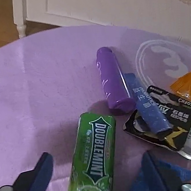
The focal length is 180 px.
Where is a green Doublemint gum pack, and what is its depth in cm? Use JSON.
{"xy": [91, 169], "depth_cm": 11.8}
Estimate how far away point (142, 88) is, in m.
0.183
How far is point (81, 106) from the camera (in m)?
0.172
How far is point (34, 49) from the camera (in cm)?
20.2
